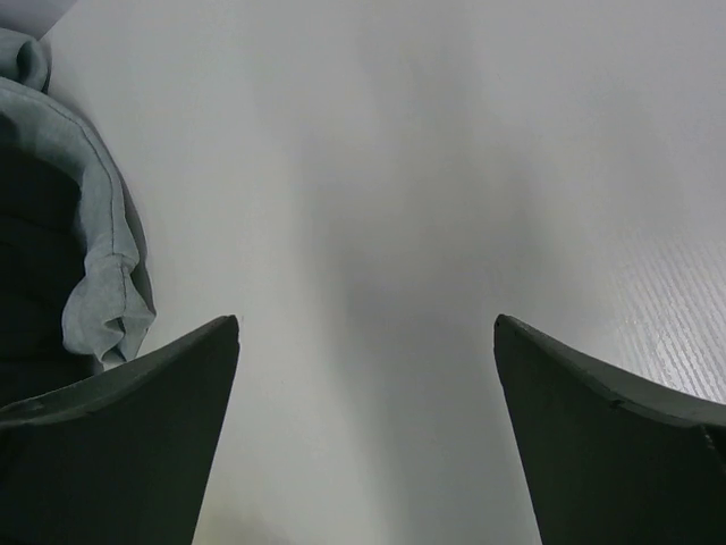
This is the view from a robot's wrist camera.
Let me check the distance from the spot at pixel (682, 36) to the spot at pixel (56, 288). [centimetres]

About 49.1 centimetres apart.

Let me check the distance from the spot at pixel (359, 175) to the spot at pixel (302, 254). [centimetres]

About 6.9 centimetres apart.

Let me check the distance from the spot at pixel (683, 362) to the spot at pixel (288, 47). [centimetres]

About 33.3 centimetres apart.

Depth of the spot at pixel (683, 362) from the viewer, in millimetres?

The spot at pixel (683, 362) sits about 219 millimetres away.

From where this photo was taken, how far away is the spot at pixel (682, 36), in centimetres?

The depth is 23.4 centimetres.

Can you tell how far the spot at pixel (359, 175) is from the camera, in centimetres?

The camera is 30.7 centimetres from the spot at pixel (359, 175).

